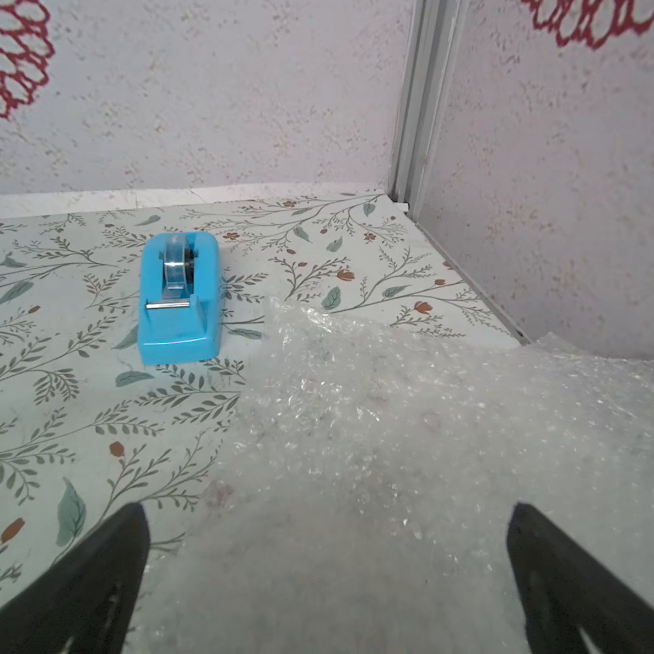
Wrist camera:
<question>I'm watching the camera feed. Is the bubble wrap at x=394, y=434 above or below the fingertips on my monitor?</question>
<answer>Above</answer>
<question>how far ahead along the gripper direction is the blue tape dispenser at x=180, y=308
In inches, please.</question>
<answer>5.8 inches</answer>
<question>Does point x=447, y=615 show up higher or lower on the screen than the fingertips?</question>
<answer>Lower</answer>
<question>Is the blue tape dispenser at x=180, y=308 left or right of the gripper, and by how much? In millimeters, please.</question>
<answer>95 millimeters to the left</answer>
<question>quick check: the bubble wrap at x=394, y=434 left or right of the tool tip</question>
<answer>Right</answer>
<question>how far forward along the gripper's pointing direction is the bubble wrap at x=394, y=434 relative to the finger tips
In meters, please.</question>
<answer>0.105 meters</answer>
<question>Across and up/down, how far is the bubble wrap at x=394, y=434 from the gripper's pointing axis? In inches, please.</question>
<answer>1.5 inches to the right / 2.7 inches down</answer>
